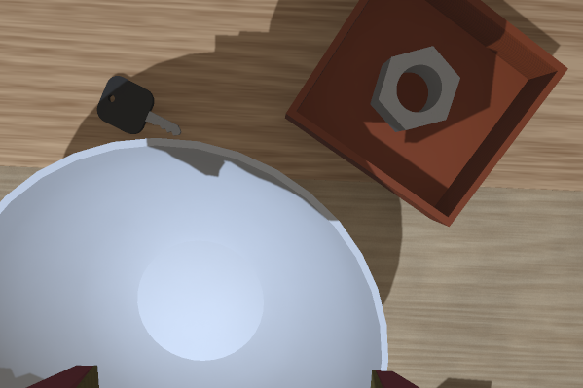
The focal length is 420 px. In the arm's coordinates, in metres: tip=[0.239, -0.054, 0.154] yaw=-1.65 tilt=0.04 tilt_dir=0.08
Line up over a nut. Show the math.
Nut: pixel (434, 80)
Where the gripper would land: (257, 263)
Gap right in the image ≈ 0.096 m
Gap up in the image ≈ 0.109 m
Image right, in the arm's axes = (cos(yaw), sin(yaw)) = (cos(-1.65), sin(-1.65)) = (-0.079, -0.997)
Image up, in the arm's axes = (-sin(yaw), cos(yaw)) = (0.997, -0.079)
Move = gap right × image right + gap up × image up = 0.096 × (-0.079, -0.997) + 0.109 × (0.997, -0.079) = (0.101, -0.104) m
Target = tip + move = (0.239, -0.054) + (0.101, -0.104) = (0.340, -0.158) m
Length of the move = √(0.101² + (-0.104)²) = 0.145 m
Already lined up (within 0.02 m)? 0.145 ≥ 0.02, so no
